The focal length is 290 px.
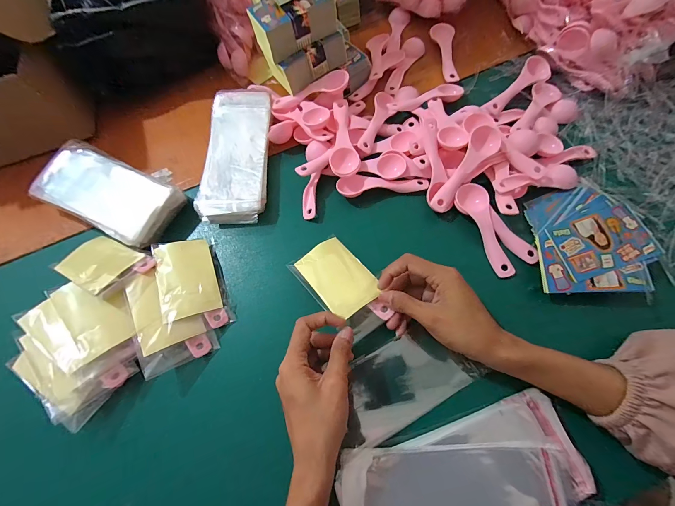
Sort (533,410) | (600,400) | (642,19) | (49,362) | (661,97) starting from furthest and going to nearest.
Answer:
1. (661,97)
2. (642,19)
3. (49,362)
4. (533,410)
5. (600,400)

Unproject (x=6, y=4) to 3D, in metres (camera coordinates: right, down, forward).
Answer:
(-0.384, -0.288, 0.335)

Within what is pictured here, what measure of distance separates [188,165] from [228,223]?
4.85 inches

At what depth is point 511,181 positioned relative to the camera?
0.33 meters

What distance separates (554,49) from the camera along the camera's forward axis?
1.305 ft

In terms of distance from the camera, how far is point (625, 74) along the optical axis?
14.42 inches

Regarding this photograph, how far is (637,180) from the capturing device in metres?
0.34

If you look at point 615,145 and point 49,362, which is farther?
point 615,145

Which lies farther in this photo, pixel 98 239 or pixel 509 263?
pixel 98 239

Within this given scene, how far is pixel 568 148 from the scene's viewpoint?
13.95 inches

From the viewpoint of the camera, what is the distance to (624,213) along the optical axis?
0.30m

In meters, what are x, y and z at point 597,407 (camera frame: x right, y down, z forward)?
(0.201, 0.120, 0.223)

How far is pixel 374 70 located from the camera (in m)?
0.42

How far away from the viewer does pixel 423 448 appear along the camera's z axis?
25.5 centimetres

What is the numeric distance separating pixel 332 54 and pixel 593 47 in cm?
32.8

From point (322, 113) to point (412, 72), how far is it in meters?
0.19

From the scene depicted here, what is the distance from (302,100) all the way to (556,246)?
35.2cm

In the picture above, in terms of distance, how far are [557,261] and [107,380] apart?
469mm

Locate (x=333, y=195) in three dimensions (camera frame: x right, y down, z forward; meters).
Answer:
(-0.005, -0.074, 0.372)

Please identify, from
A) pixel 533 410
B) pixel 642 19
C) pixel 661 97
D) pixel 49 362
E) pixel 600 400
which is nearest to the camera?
pixel 600 400

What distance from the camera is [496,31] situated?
0.45 metres

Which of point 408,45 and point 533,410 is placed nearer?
point 533,410

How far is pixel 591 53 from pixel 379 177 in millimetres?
311
